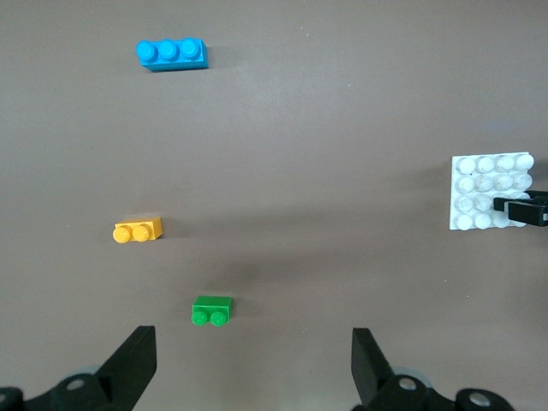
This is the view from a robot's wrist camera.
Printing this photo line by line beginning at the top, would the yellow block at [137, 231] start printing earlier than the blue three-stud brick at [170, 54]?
no
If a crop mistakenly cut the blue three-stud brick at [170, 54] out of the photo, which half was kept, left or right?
right
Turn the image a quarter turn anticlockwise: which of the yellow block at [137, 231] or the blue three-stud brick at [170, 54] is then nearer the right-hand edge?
the yellow block
